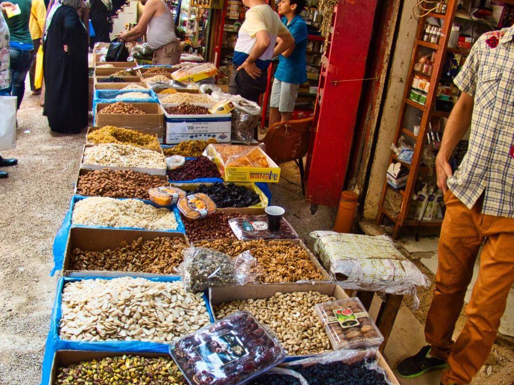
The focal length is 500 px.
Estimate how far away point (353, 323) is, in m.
2.184
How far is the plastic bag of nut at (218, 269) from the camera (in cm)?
231.2
